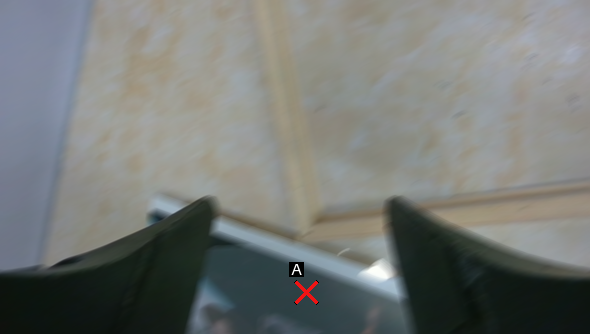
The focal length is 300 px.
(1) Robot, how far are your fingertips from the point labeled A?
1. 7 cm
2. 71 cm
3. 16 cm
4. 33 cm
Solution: 3. 16 cm
